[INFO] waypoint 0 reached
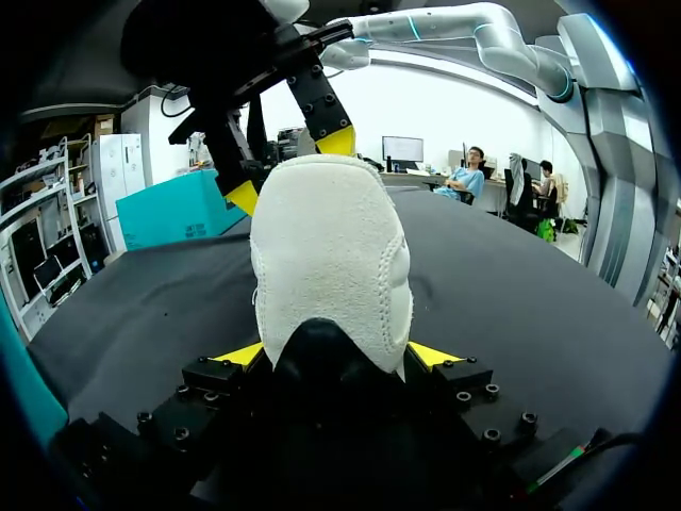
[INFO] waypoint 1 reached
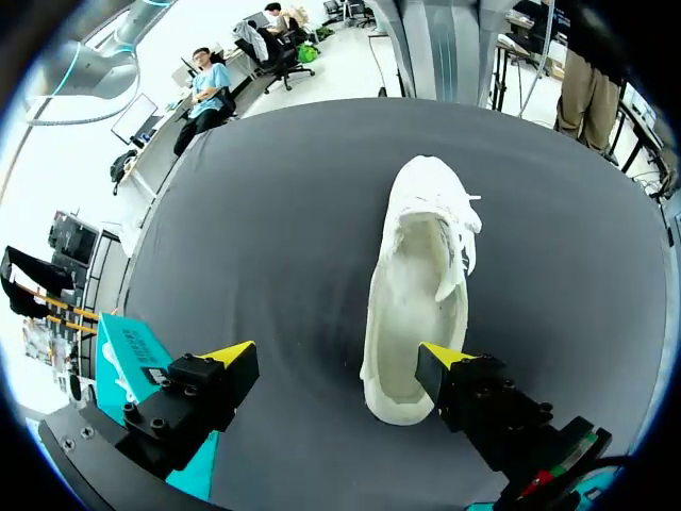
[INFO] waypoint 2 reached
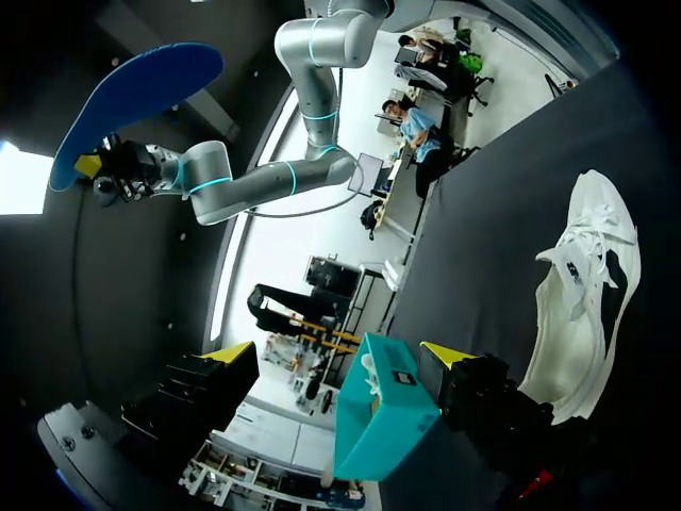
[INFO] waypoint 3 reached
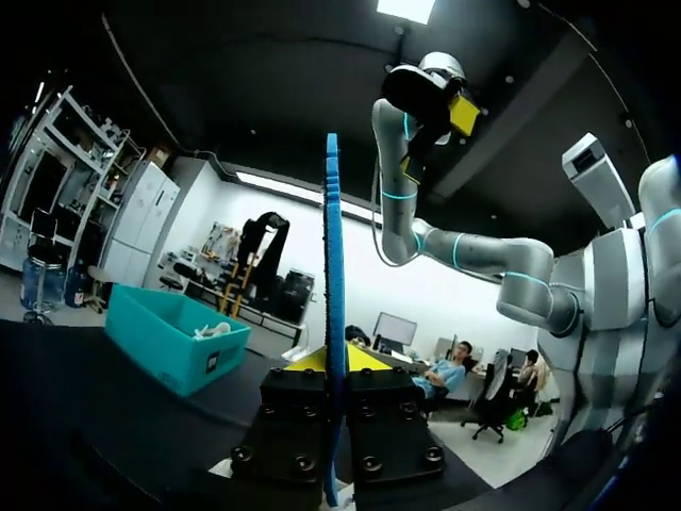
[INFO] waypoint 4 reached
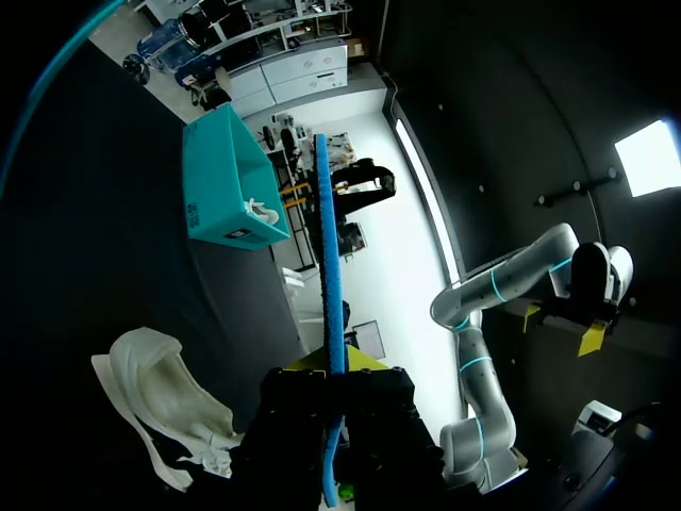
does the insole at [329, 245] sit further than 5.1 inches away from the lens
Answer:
no
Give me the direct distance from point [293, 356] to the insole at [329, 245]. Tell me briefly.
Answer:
32.0 inches
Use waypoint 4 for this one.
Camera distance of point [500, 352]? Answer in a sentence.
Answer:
Its depth is about 107.4 inches.
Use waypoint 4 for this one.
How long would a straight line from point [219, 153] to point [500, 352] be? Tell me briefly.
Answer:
Close to 160.9 inches.
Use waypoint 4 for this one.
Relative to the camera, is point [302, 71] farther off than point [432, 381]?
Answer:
no
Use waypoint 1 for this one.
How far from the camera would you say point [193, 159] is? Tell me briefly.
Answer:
22.6 inches.
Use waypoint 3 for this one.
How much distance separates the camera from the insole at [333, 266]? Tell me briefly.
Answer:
Somewhere near 3.1 inches.
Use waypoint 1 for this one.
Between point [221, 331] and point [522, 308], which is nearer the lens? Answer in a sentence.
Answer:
Point [522, 308] is nearer the lens.
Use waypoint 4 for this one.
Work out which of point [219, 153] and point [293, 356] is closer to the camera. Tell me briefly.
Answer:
Should be point [219, 153].
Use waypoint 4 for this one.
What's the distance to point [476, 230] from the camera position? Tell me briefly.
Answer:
About 112.9 inches.
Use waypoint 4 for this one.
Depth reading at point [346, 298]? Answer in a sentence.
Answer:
I'd say 126.6 inches.
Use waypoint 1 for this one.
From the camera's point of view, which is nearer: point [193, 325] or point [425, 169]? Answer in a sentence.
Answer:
Pretty sure it's point [425, 169].
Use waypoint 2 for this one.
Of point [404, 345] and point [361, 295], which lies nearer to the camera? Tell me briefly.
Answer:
Should be point [404, 345].
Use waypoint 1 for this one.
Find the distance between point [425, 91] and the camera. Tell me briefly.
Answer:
22.1 inches, roughly.
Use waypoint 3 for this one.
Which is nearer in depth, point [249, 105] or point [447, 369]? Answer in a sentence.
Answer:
Point [447, 369] is closer to the camera.
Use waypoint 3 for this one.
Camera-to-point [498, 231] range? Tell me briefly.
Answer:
125.9 inches from the camera.
